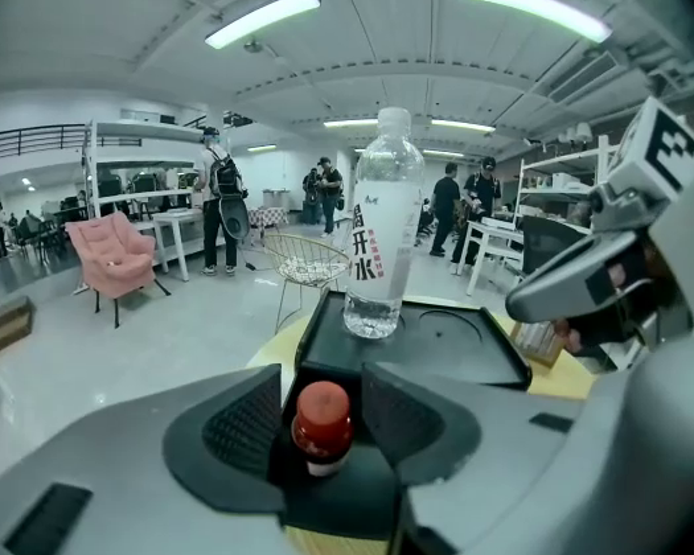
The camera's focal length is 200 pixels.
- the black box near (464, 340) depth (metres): 0.22
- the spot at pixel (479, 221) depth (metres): 2.56
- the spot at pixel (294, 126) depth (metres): 4.26
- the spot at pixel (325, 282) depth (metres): 1.13
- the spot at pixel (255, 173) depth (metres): 5.02
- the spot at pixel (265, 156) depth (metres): 4.85
